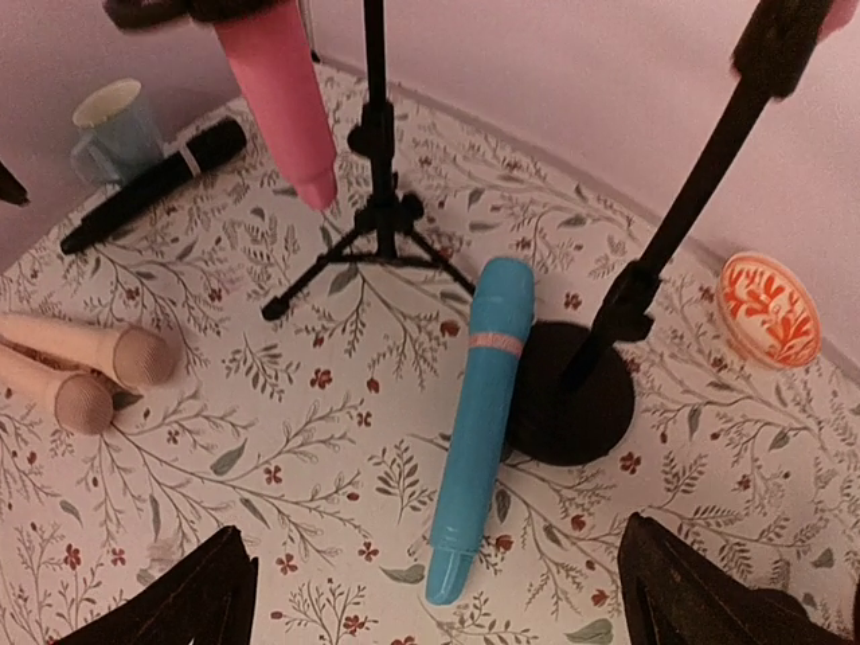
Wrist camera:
### Is the strip of image to the left of the pink microphone @ (261, 32) wider than the strip to its right?
no

### Pushing it toward the image centre, which direction does the pink microphone @ (261, 32) go: right or left?
right

